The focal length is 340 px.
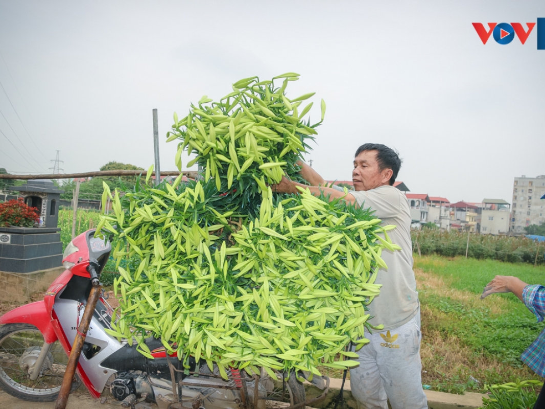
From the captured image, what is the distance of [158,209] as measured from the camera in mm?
1158

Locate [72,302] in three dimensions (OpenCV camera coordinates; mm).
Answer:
(-1310, 645, 2243)

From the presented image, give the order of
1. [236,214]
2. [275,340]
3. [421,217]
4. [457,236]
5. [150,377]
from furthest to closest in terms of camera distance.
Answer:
[421,217] → [457,236] → [150,377] → [236,214] → [275,340]

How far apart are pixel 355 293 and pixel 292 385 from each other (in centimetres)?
86

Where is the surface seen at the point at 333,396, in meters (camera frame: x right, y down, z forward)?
(0.46, 1.44, 2.53)

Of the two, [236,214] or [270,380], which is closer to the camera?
[236,214]

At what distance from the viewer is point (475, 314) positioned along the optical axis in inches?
193

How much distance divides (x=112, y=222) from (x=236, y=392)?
1.21m

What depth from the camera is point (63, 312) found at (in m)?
2.21

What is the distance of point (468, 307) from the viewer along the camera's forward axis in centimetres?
536

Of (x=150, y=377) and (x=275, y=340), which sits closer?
(x=275, y=340)

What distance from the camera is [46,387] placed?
2.66 meters

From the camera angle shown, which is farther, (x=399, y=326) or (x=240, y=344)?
(x=399, y=326)

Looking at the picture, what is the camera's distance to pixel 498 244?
14.9 metres

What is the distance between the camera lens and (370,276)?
123cm

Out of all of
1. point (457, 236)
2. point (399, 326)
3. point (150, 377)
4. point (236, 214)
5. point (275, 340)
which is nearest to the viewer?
point (275, 340)

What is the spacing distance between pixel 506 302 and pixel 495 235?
1265cm

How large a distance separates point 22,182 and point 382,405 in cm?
769

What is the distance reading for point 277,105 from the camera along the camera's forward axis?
3.75 feet

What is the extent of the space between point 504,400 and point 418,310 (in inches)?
32.8

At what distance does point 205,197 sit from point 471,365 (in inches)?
135

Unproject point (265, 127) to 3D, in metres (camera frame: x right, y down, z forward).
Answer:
(-0.02, -0.25, 1.08)

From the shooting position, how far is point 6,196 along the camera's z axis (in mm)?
9349
